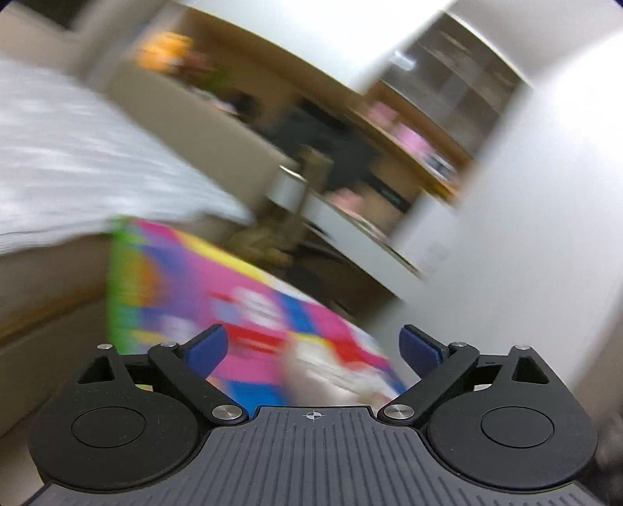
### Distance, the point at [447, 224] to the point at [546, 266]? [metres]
0.91 metres

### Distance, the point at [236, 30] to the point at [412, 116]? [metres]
1.30 metres

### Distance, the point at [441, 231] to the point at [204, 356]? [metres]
1.70 metres

